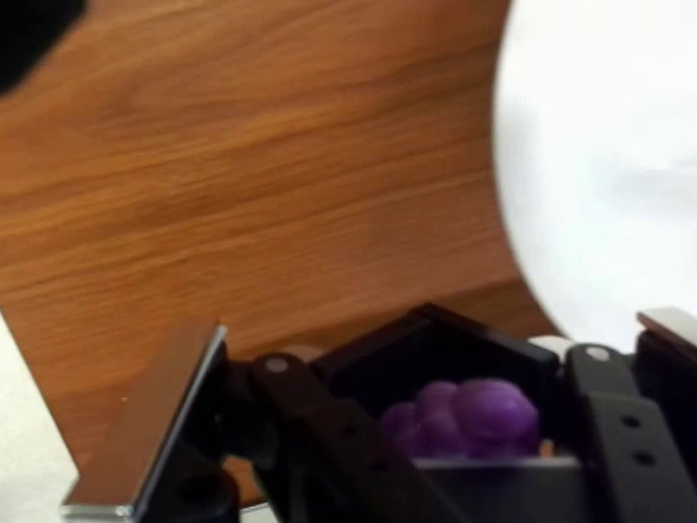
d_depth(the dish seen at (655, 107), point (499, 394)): 11.4 cm.
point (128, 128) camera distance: 22.0 cm.
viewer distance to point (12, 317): 23.9 cm.
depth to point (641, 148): 22.8 cm.
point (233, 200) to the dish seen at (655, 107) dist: 15.9 cm.
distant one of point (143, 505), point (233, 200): Point (233, 200).
